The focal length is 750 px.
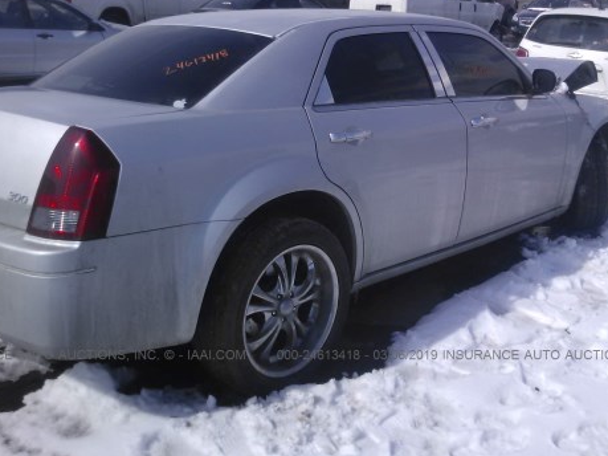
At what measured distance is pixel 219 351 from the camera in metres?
3.10

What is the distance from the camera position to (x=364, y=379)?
347 cm

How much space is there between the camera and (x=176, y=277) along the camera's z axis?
289cm

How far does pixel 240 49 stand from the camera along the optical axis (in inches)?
138

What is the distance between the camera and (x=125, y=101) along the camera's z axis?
3.28 m

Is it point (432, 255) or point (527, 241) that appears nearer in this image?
point (432, 255)

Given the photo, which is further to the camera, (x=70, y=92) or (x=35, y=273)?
(x=70, y=92)

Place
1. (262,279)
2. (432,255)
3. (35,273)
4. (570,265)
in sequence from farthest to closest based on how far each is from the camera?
(570,265) > (432,255) > (262,279) > (35,273)

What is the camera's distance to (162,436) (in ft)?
9.78

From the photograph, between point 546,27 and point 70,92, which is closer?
point 70,92

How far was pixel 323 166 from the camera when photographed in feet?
11.1

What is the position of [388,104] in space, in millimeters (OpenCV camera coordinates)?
(435, -636, 3831)

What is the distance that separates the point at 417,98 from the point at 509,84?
1.04 m

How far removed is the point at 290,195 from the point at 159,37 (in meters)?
1.25

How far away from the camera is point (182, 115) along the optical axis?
3026 millimetres

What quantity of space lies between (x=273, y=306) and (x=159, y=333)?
2.05ft

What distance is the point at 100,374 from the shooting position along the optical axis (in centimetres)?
342

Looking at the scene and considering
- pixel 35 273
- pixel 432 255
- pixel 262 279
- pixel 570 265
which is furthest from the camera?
pixel 570 265

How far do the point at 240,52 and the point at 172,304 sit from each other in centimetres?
128

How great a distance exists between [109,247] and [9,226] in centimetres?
44

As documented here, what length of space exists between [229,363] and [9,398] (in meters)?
1.00

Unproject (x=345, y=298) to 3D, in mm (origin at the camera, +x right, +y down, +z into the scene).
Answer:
(198, 343, 3657)

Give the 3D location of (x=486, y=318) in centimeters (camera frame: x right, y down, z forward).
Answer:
(100, 50, 418)
